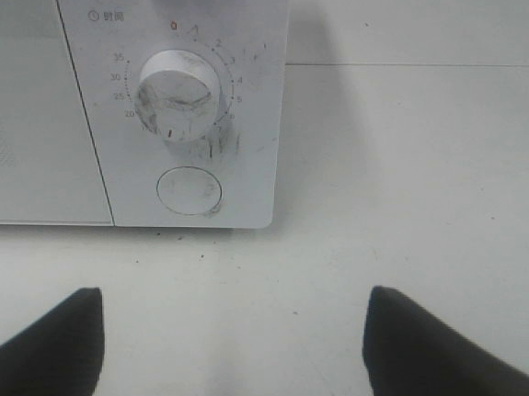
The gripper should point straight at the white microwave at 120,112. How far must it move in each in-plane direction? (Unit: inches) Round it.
left by 2 in, up by 1 in
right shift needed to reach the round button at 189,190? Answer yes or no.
no
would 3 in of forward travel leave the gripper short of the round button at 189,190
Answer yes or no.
yes
